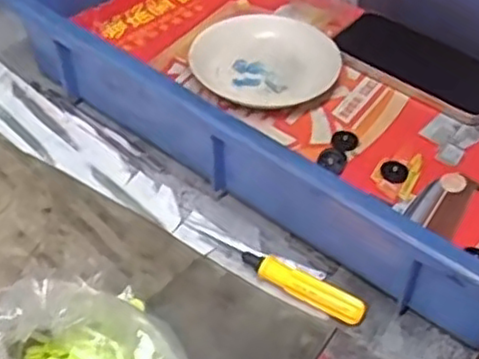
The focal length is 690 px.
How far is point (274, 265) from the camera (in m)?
0.427
